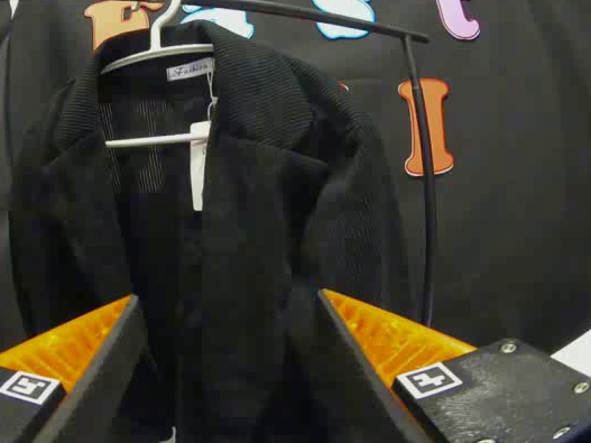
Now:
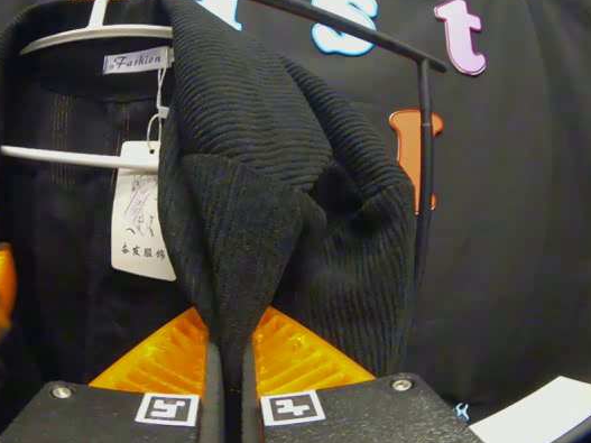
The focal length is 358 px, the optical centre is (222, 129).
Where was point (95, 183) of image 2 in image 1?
[171, 157]
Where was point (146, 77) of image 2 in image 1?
[199, 80]
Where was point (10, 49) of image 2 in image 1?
[97, 71]
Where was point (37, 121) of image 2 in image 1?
[124, 120]
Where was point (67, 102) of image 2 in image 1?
[144, 103]
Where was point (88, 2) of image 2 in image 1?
[145, 31]
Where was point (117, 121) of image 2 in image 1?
[184, 111]
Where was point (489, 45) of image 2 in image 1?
[480, 10]
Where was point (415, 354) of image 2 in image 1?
[460, 306]
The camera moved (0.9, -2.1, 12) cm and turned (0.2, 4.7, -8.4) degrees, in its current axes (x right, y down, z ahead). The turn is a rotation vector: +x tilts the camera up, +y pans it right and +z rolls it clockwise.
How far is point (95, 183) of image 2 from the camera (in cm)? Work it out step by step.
In image 1: (171, 157)
Lens distortion: too large to triangulate
Estimated depth: about 24.3 cm
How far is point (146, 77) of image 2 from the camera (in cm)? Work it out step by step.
In image 1: (199, 80)
Lens distortion: too large to triangulate
Estimated depth: about 24.6 cm
